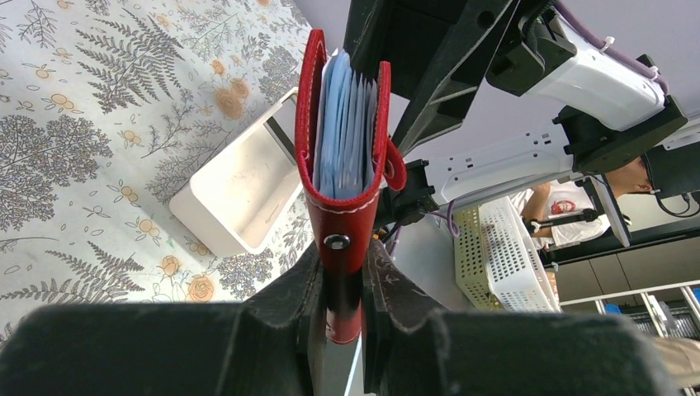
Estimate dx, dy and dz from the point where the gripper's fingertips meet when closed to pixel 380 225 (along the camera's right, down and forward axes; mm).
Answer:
(51, 23, 468)

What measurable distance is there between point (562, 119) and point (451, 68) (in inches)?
15.55

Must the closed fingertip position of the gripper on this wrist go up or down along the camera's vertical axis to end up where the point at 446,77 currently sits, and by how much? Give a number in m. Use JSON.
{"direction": "up", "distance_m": 0.079}

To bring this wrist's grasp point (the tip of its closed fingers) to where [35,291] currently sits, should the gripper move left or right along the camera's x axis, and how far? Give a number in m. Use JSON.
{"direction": "left", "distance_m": 0.228}

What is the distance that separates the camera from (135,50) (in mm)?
390

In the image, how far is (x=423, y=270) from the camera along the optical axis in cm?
77.4

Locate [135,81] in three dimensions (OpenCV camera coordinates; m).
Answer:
(-0.232, -0.129, 0.377)

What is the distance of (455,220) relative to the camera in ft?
3.38

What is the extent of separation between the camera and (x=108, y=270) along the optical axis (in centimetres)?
29.7

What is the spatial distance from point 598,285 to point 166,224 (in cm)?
502.7

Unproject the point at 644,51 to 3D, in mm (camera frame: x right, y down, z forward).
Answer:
(563, -289, 676)

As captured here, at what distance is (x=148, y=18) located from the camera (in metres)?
0.42

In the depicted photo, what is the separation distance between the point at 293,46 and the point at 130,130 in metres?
0.40

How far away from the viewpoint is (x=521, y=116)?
79.4cm

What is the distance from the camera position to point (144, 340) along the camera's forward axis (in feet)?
0.10

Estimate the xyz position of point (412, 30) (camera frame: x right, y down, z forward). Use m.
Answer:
(0.035, -0.097, 0.201)

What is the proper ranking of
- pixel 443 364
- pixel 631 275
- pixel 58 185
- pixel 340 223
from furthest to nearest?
pixel 631 275 → pixel 58 185 → pixel 340 223 → pixel 443 364

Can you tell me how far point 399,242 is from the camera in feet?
2.39

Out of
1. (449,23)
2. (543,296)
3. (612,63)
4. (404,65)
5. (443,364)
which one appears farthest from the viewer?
(543,296)

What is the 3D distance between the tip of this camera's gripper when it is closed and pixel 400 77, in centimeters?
12.4

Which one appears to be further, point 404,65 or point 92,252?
point 92,252

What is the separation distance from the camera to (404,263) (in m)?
0.72

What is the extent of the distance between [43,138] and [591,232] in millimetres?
1684

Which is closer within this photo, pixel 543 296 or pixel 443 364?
pixel 443 364

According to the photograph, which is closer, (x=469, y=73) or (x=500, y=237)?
(x=469, y=73)

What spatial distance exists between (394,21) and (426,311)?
0.587 feet

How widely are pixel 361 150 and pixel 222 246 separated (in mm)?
302
